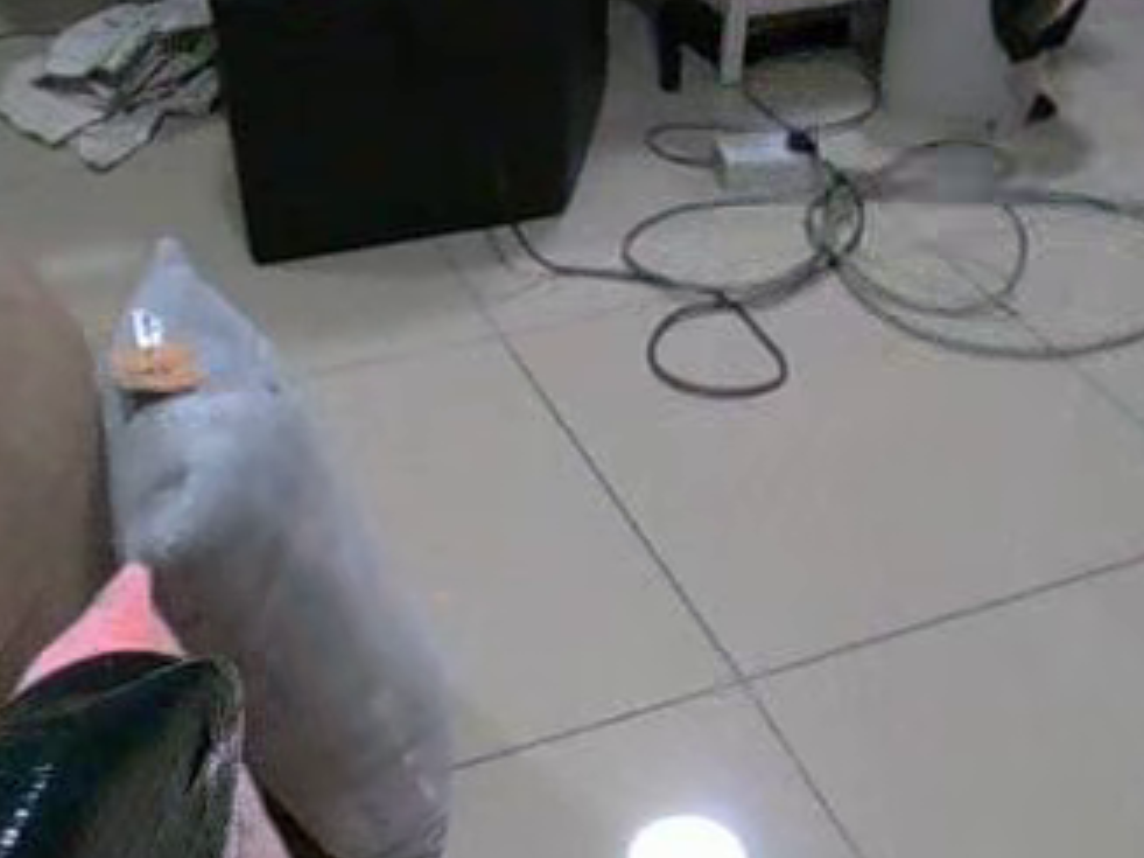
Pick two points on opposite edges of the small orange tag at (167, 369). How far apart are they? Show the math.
Real size ≈ 4.8 cm
Endpoints: (113, 369), (201, 369)
Apparent size = 201 - 113 = 88 px
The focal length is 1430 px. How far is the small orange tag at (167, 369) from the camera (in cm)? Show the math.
Depth = focal length * real size / apparent size = 1430 * 4.8 / 88 = 78.0 cm
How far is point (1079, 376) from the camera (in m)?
1.438
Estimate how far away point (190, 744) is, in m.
0.092
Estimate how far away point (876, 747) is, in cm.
106.4
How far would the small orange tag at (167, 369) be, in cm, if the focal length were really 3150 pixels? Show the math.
Depth = focal length * real size / apparent size = 3150 * 4.8 / 88 = 171.8 cm
